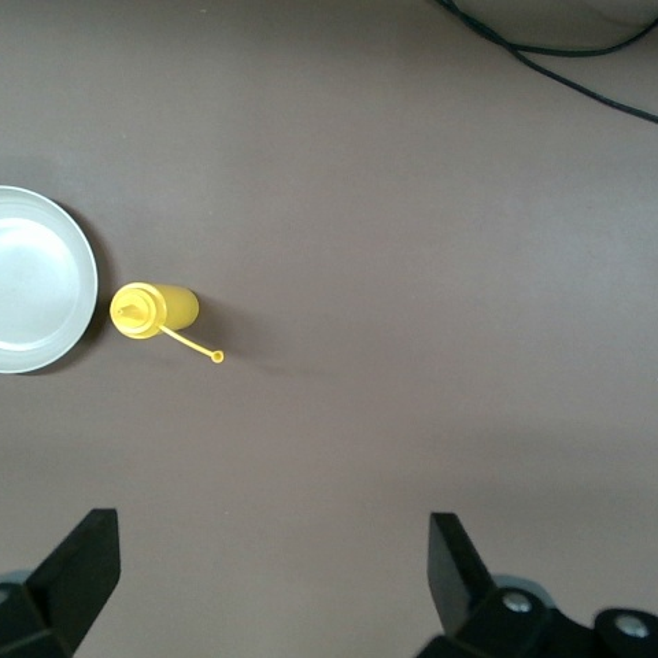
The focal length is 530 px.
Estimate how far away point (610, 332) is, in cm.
59.1
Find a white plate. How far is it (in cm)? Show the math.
Location: (3, 267)
Opposite edges: (4, 187), (4, 372)
Apparent span = 372 - 187 = 185 px
Real span: about 19.7 cm
Distance = focal length * real span / apparent span = 530 * 19.7 / 185 = 56.4 cm
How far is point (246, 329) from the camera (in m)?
0.587
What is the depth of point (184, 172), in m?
0.575
